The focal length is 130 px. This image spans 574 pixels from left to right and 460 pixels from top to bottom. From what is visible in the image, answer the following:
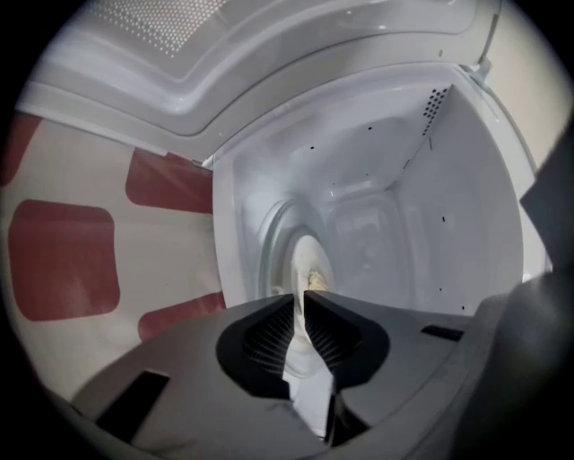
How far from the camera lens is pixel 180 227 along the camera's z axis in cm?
9.4

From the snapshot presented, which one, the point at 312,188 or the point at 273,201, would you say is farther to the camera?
the point at 312,188

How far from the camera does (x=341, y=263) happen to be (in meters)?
0.300

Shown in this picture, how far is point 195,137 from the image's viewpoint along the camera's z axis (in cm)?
7.3

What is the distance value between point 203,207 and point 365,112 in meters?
0.152

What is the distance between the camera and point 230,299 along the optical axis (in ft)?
0.308

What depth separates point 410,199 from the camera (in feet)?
0.617

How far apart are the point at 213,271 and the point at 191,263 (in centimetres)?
2.2

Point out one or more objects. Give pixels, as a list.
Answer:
- plate [304,261]

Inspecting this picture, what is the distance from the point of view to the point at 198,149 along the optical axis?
0.085m

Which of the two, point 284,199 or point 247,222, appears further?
point 284,199

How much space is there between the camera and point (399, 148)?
118 mm

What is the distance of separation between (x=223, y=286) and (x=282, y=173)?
0.399 feet

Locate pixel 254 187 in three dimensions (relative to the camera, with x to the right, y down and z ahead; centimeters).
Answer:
(-3.2, -3.6, 11.2)

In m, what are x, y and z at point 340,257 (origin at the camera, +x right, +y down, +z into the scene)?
(0.114, 0.065, 0.302)

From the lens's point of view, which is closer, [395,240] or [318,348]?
[318,348]

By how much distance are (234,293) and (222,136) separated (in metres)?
0.116

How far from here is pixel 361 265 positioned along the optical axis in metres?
0.276
